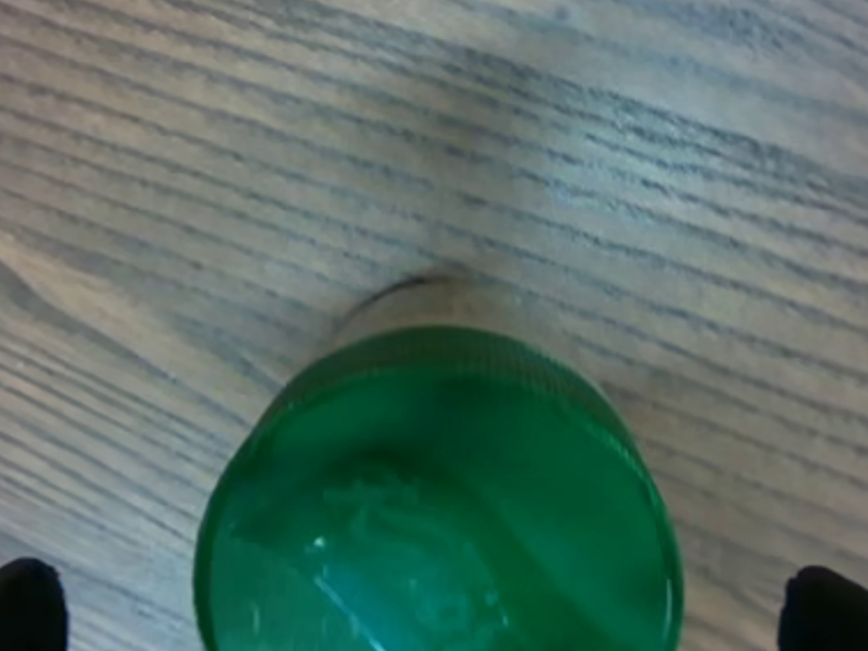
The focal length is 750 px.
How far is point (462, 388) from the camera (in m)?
0.094
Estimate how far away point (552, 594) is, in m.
0.095
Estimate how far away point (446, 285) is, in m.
0.175
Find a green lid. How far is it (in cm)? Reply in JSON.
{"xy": [437, 569], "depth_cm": 9.6}
